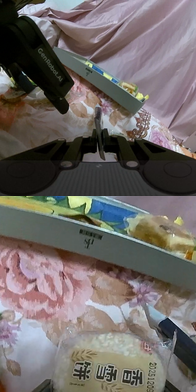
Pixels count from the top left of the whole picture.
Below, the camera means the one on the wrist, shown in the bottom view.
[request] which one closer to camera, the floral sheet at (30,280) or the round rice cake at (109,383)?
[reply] The round rice cake, by the look of it.
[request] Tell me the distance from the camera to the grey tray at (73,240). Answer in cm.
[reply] Its depth is about 23.6 cm.
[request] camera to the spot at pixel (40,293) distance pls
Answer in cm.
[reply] It's about 27.5 cm away.
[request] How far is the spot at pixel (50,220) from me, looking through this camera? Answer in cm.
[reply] The camera is 22.2 cm from the spot at pixel (50,220).
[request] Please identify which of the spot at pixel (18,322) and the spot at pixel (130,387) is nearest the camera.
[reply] I'd say the spot at pixel (130,387).
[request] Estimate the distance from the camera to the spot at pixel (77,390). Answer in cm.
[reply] Somewhere near 12.2 cm.
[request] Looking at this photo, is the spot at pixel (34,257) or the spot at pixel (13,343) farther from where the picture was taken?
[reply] The spot at pixel (34,257) is farther.
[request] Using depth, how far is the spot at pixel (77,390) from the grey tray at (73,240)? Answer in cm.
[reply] Roughly 16.0 cm in a straight line.
